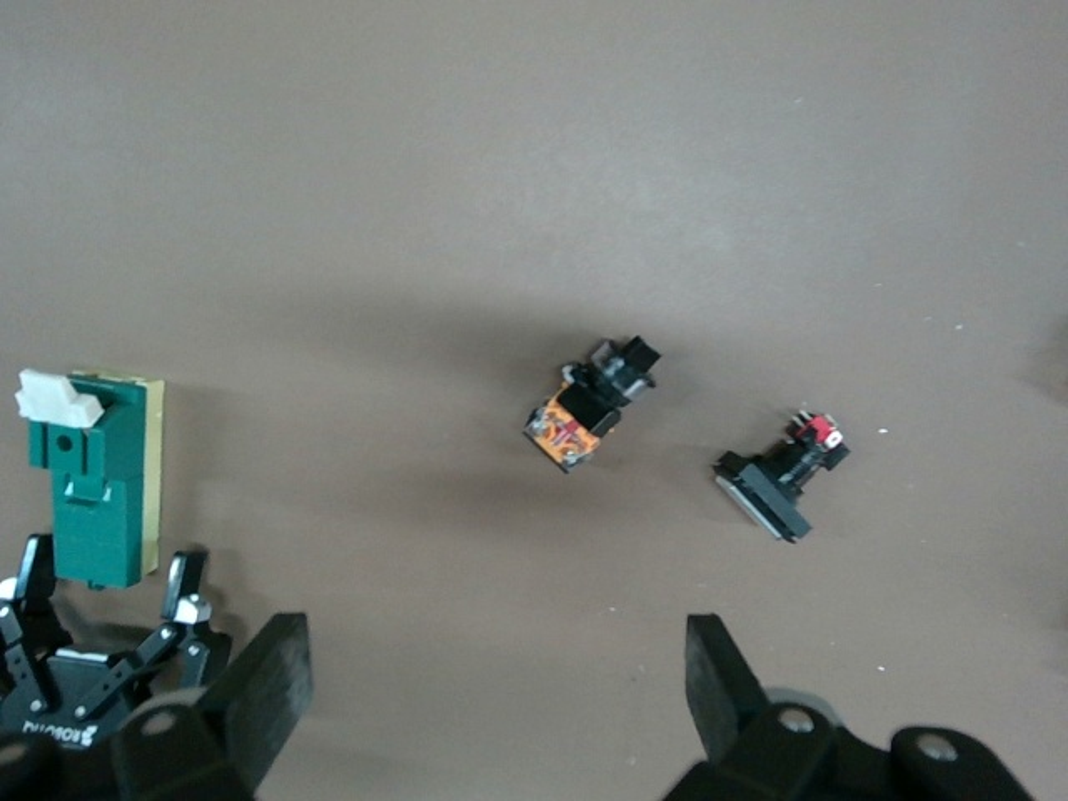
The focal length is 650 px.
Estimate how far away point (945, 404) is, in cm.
34.8
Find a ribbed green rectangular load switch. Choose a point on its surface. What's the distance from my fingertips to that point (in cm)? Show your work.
Where the fingertips would meet: pixel (495, 638), depth ≈ 16.4 cm
Ribbed green rectangular load switch: pixel (94, 424), depth ≈ 33.3 cm
Forward = object depth - fingertip depth = 33.3 - 16.4 = 16.9 cm
Right of the fingertips ≈ -22.0 cm
Down from the fingertips ≈ -4.8 cm
Distance = √(forward² + right² + down²) = √(16.9² + (-22.0)² + (-4.8)²) = 28.2 cm
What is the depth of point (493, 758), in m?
0.409
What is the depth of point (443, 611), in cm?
39.1
